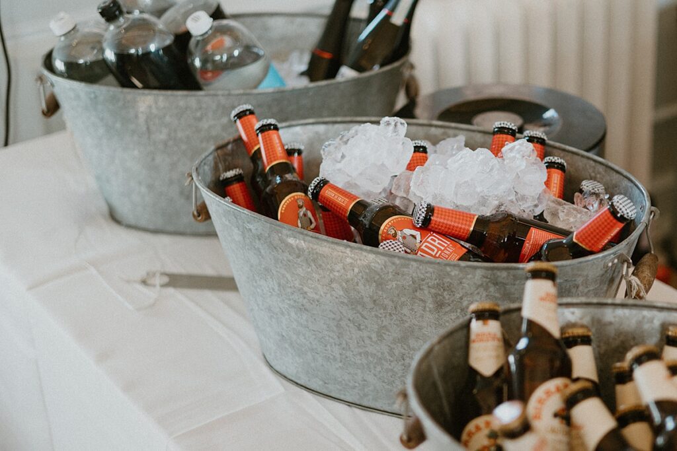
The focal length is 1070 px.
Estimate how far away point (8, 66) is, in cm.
216.7
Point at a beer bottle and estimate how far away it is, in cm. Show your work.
Location: (387, 224)
Edges: (308, 188), (484, 261)
Apparent size = √((484 - 308)² + (261 - 188)²) = 191 px
Real size ≈ 22.4 cm
Distance = focal length · real size / apparent size = 1070 · 22.4 / 191 = 125.5 cm
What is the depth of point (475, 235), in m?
1.23
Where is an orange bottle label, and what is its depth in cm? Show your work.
Location: (420, 240)
Edges: (381, 225), (462, 255)
Apparent size = √((462 - 381)² + (255 - 225)²) = 86 px
Real size ≈ 9.9 cm
Distance = focal length · real size / apparent size = 1070 · 9.9 / 86 = 123.2 cm
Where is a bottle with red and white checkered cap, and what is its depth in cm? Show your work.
Location: (489, 230)
Edges: (412, 214), (565, 236)
Apparent size = √((565 - 412)² + (236 - 214)²) = 155 px
Real size ≈ 17.7 cm
Distance = focal length · real size / apparent size = 1070 · 17.7 / 155 = 122.2 cm
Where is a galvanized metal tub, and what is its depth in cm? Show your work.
Location: (366, 286)
Edges: (241, 290), (633, 246)
Apparent size = √((633 - 241)² + (290 - 246)²) = 394 px
Real size ≈ 44.5 cm
Distance = focal length · real size / apparent size = 1070 · 44.5 / 394 = 120.9 cm
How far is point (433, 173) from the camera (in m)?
1.26
